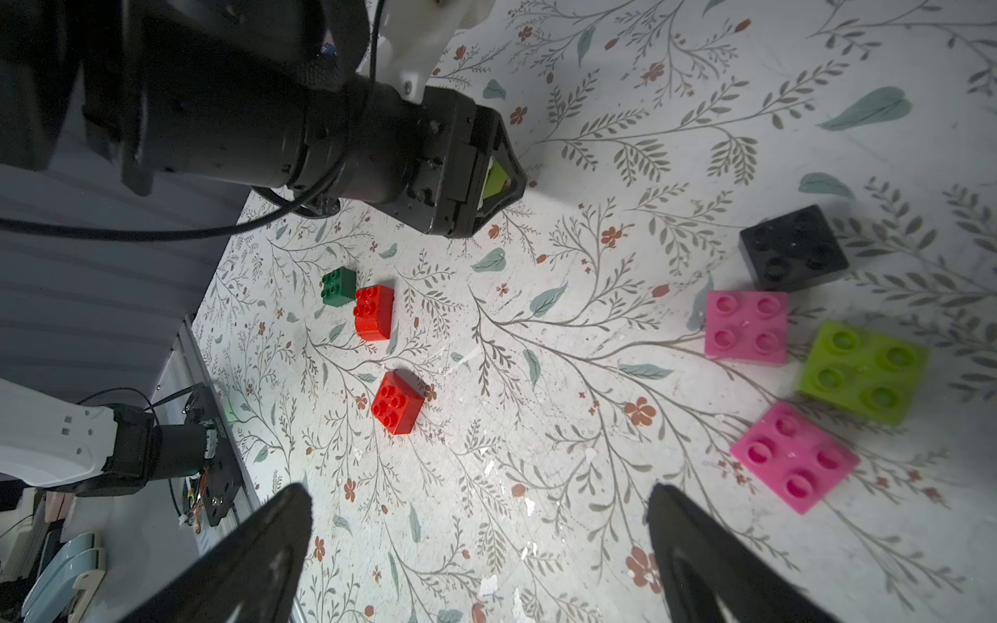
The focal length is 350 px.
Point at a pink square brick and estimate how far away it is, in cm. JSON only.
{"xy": [794, 457], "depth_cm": 14.9}
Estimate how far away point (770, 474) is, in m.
0.15
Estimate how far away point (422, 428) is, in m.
0.29
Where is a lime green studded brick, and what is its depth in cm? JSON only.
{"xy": [863, 368], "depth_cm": 14.4}
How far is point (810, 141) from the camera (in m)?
0.19
